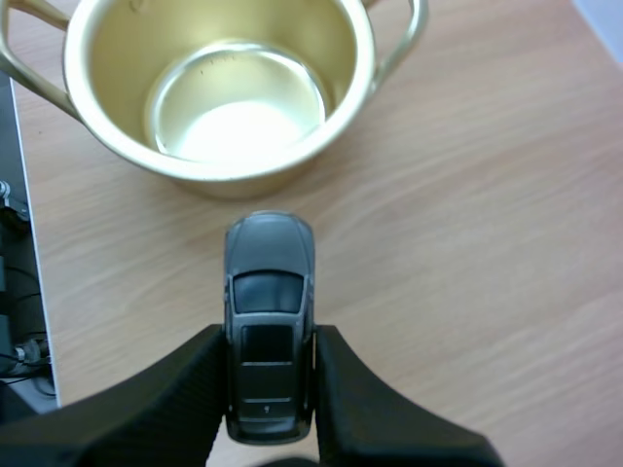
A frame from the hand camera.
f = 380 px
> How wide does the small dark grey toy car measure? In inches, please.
~1.0 inches.
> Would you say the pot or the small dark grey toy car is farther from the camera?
The pot.
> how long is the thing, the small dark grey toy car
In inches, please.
~2.6 inches.
